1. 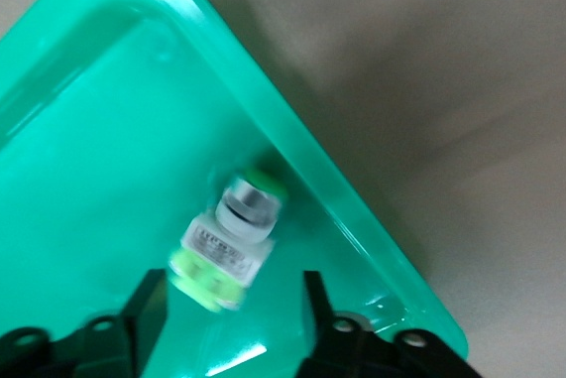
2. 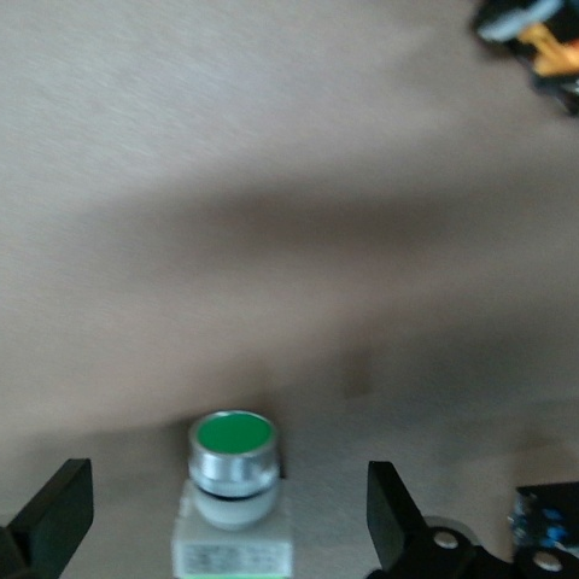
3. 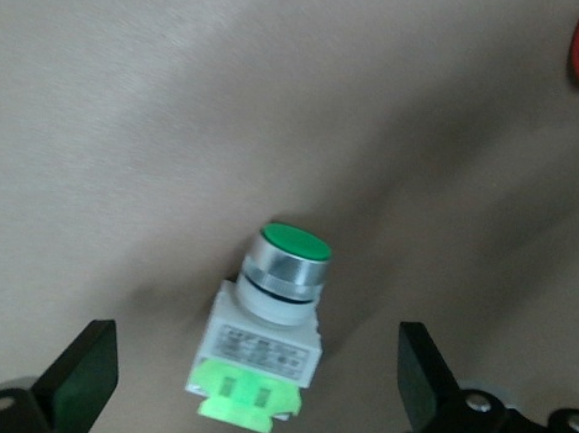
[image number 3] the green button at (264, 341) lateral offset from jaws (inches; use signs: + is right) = +0.1
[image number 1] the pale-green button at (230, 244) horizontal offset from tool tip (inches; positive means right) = -0.1
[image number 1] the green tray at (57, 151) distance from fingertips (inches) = 4.3
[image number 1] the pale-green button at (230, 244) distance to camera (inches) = 7.1
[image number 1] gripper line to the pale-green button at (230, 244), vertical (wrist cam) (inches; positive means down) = -0.5
